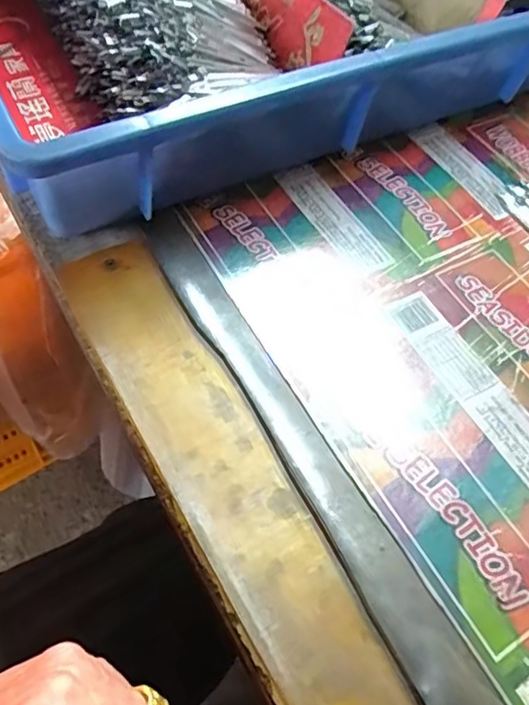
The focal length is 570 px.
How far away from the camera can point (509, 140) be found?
1.410 feet

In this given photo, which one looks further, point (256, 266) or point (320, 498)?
point (256, 266)

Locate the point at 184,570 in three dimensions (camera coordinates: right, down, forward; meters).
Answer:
(-0.059, 0.157, 0.416)

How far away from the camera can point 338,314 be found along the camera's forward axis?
12.80 inches

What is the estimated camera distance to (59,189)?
0.900ft

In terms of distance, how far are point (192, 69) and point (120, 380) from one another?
7.14 inches

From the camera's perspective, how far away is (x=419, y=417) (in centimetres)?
30.1

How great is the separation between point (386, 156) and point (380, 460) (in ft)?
0.736

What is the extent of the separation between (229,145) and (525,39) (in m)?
0.220

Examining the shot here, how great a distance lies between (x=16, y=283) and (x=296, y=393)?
31.6 centimetres

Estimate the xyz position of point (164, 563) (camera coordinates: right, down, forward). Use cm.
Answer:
(-7.4, 15.3, 41.8)

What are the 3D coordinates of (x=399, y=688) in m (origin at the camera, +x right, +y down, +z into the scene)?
(0.052, 0.131, 0.237)

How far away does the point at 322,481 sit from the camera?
0.272 meters

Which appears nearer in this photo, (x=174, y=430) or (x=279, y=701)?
(x=279, y=701)

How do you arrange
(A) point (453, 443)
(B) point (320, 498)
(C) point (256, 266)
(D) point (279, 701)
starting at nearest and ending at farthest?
(D) point (279, 701), (B) point (320, 498), (A) point (453, 443), (C) point (256, 266)

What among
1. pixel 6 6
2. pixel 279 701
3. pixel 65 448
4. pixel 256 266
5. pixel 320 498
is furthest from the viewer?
pixel 65 448

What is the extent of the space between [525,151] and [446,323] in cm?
17.7

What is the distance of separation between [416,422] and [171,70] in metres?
0.238

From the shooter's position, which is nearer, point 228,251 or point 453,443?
point 453,443

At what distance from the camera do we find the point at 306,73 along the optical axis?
307 millimetres

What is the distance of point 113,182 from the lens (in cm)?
28.9

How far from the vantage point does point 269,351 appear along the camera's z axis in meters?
0.304

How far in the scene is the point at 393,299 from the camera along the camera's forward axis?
338 millimetres
